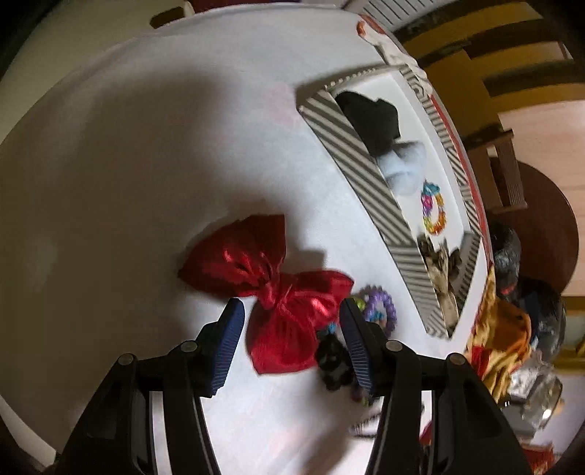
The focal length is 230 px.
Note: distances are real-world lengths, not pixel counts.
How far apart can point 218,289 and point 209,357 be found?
5.4cm

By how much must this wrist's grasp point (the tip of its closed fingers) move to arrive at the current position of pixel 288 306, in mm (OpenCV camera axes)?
(-3, 2, 1)

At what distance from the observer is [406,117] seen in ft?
0.807

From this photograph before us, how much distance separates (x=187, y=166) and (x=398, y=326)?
0.253m

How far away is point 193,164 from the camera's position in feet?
0.401

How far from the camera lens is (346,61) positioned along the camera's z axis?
0.648 feet

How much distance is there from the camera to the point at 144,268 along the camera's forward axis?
0.353 feet

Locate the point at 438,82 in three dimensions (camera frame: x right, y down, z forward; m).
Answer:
(0.569, -0.640, 0.562)

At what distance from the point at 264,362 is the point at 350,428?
0.174 metres

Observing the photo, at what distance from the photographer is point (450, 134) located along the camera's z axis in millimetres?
361

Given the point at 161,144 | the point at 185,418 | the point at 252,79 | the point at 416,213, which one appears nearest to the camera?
the point at 185,418

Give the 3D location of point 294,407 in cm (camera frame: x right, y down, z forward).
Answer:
(0.1, 13.8, 15.4)

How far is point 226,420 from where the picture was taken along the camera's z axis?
0.125 m

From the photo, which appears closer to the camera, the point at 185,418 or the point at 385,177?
the point at 185,418

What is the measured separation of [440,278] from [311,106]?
224mm

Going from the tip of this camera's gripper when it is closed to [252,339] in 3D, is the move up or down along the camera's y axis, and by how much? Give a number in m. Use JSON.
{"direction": "down", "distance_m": 0.028}

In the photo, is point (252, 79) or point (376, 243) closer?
point (252, 79)

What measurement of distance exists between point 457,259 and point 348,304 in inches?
9.91

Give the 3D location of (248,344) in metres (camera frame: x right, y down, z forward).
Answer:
(-0.030, 0.066, 0.138)

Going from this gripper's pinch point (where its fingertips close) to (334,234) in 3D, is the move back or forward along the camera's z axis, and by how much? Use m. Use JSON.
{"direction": "forward", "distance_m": 0.044}

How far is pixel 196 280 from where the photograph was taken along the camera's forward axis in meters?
0.116

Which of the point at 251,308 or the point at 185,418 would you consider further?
the point at 251,308

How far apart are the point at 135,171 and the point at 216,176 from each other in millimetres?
53

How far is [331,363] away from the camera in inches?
6.11

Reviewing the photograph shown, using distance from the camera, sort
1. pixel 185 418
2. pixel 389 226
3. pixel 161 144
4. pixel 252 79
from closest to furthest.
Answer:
pixel 185 418 < pixel 161 144 < pixel 252 79 < pixel 389 226

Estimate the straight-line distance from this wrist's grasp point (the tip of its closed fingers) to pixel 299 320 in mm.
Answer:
12

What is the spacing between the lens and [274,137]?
150 millimetres
